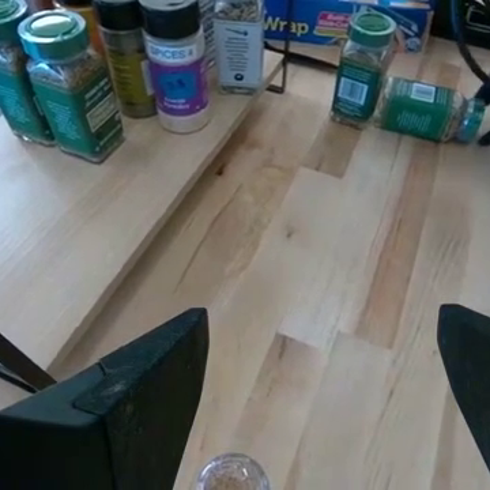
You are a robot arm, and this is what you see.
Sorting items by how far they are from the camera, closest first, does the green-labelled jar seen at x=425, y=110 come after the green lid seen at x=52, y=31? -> yes
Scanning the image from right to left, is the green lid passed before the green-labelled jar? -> no
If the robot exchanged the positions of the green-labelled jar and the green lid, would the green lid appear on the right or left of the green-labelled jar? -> right
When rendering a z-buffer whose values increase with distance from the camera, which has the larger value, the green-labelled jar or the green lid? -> the green-labelled jar
